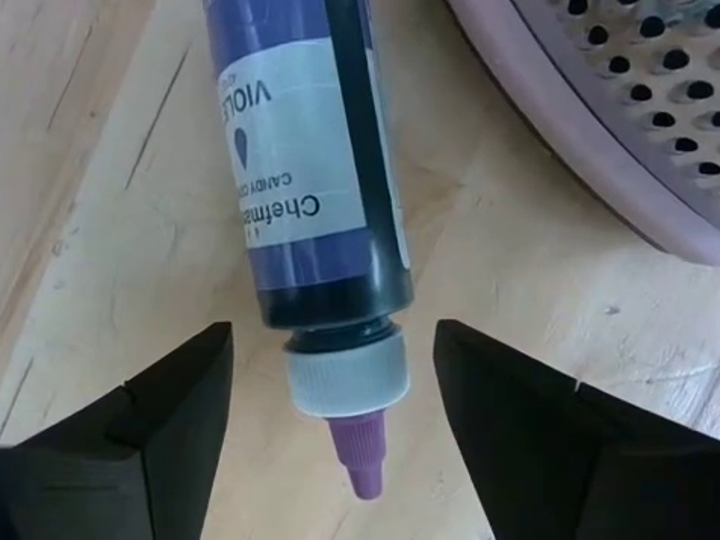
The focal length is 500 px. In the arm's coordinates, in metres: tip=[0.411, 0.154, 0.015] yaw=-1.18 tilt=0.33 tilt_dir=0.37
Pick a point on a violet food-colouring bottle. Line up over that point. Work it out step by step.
Violet food-colouring bottle: at (301, 164)
Spot straight below the gripper: (345, 347)
Gap right in the image ≈ -0.010 m
Gap up in the image ≈ 0.038 m
Image right, in the arm's axes = (cos(yaw), sin(yaw)) = (cos(-1.18), sin(-1.18)) = (0.381, -0.925)
Image up, in the arm's axes = (-sin(yaw), cos(yaw)) = (0.925, 0.381)
Move = gap right × image right + gap up × image up = -0.010 × (0.381, -0.925) + 0.038 × (0.925, 0.381) = (0.031, 0.024) m
Target = tip + move = (0.411, 0.154) + (0.031, 0.024) = (0.442, 0.178) m
Length of the move = √(0.031² + 0.024²) = 0.039 m
Lined up before moving (within 0.02 m)? 0.039 ≥ 0.02, so no
